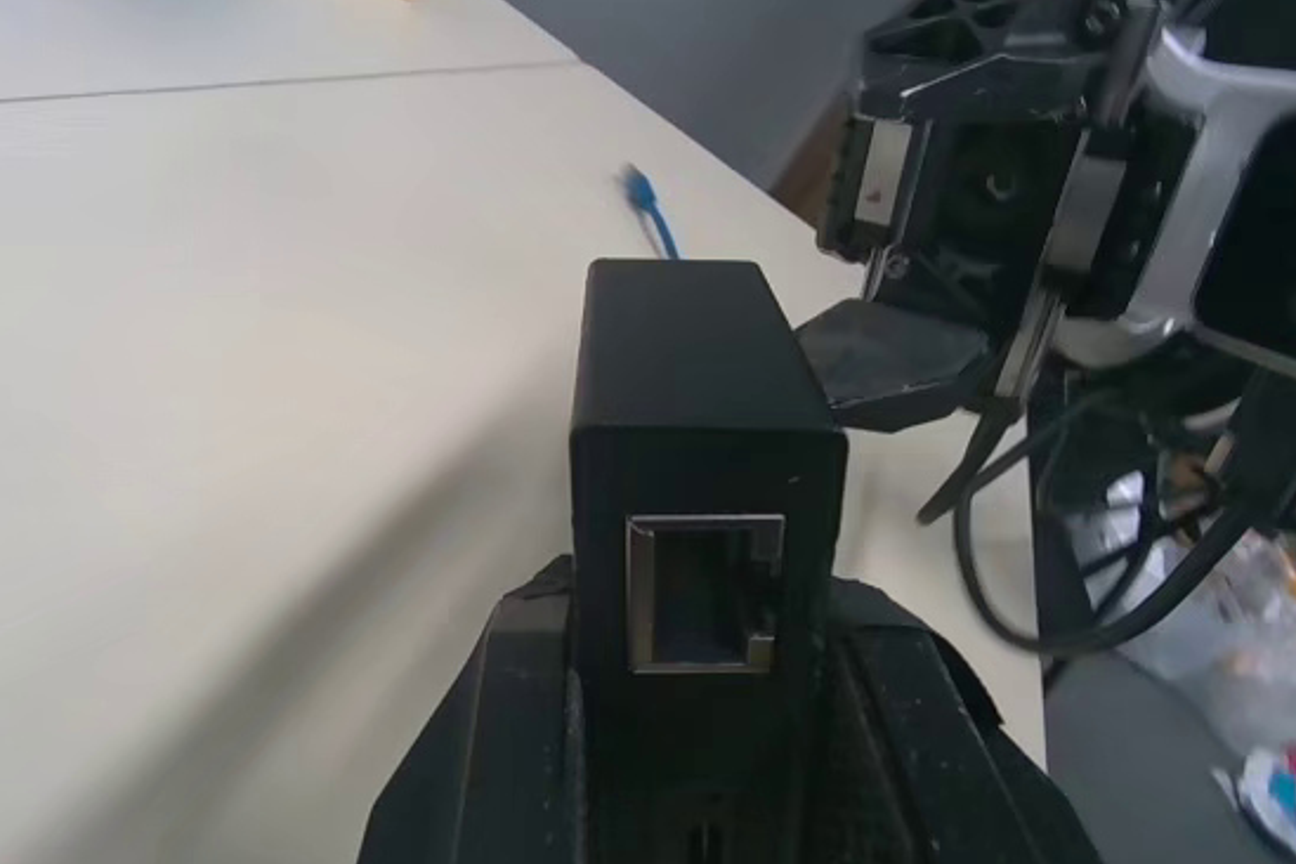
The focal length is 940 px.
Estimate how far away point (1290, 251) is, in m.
0.15
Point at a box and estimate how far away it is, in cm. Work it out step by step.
Position in the image: (699, 555)
Endpoints: (577, 610), (822, 610)
Size in pixels = 822 - 577 = 245 px
Real size ≈ 1.9 cm
Distance from the camera = focal length · real size / size in pixels = 940 · 1.9 / 245 = 7.3 cm
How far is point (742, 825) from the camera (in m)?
0.08
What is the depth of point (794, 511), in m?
0.07
